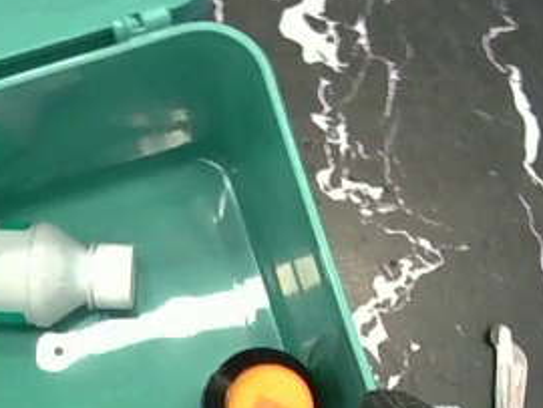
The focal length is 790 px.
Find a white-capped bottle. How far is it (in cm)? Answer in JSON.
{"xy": [29, 274], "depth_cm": 33.1}
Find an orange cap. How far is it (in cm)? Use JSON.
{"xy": [270, 396], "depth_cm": 26.6}
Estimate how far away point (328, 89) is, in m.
0.381
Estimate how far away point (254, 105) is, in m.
0.279
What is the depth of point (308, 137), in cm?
37.9
